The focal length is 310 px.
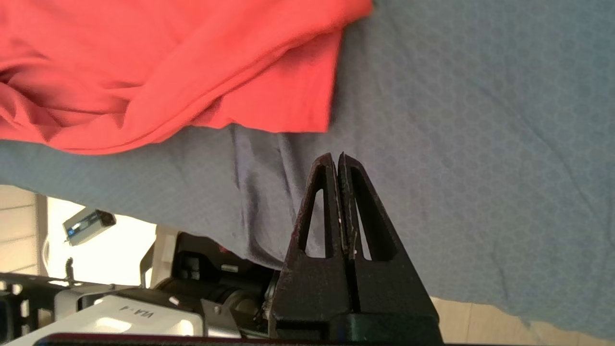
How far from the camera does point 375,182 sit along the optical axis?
19.4cm

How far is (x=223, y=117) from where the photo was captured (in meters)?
0.198

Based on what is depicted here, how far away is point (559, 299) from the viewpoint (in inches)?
7.12

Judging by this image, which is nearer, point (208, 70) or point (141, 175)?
point (208, 70)

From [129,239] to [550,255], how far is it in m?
1.208

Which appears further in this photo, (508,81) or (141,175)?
(141,175)

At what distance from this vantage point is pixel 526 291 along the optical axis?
7.34 inches

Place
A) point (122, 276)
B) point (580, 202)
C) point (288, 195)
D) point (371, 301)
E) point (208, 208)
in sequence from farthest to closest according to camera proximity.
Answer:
point (122, 276), point (208, 208), point (288, 195), point (580, 202), point (371, 301)

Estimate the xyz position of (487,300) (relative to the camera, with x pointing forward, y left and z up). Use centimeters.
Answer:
(20.7, -12.0, -8.3)

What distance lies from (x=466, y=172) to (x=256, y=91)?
12.9 centimetres

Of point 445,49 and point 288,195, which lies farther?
point 288,195

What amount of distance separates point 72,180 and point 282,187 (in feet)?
0.866

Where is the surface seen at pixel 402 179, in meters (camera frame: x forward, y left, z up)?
(0.187, -0.056, -0.003)

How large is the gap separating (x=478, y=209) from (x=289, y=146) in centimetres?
11.7

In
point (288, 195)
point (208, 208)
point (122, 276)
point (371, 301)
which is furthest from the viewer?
point (122, 276)

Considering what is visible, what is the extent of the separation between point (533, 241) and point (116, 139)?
28.8cm

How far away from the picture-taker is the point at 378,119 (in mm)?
183

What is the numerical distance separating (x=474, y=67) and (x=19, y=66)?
388 millimetres

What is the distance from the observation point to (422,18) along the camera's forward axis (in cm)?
17.0

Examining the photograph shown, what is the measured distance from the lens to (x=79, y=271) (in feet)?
3.875

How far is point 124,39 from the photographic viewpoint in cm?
24.3

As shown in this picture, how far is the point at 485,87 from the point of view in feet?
0.544

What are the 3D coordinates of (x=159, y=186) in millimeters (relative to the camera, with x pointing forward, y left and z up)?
(278, 133, -10)
